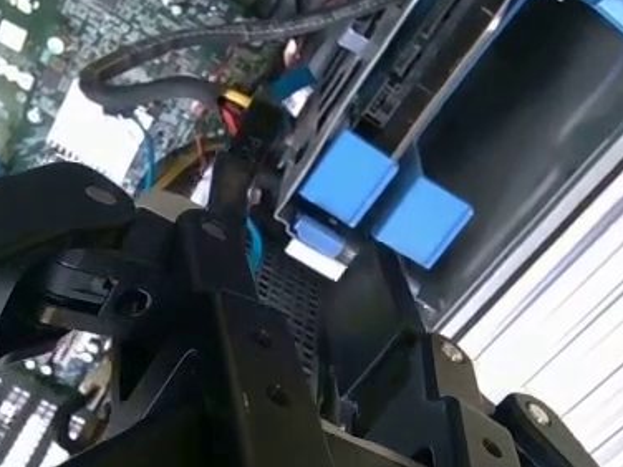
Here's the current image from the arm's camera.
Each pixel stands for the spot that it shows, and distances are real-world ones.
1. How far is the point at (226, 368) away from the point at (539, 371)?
About 15.2 inches.
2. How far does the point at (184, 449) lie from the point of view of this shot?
About 3.0 inches.
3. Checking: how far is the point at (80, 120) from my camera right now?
About 13.4 inches.
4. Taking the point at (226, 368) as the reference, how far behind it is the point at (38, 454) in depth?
About 12.8 inches.
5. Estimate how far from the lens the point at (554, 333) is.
About 16.2 inches.
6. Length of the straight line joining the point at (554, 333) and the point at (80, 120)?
About 12.1 inches.
